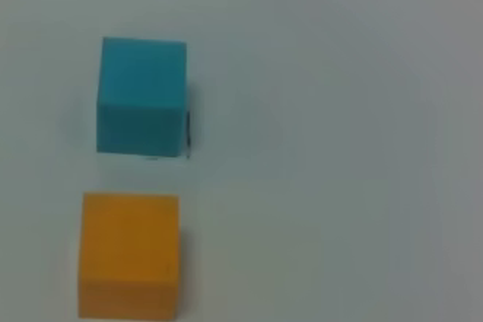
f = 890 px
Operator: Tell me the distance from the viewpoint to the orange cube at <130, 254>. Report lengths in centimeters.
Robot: 35.7 cm
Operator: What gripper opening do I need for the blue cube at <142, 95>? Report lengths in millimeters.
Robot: 41 mm
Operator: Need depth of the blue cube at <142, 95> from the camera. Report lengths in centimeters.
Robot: 40.5 cm
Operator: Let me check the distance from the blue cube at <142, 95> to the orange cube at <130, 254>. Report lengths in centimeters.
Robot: 8.3 cm
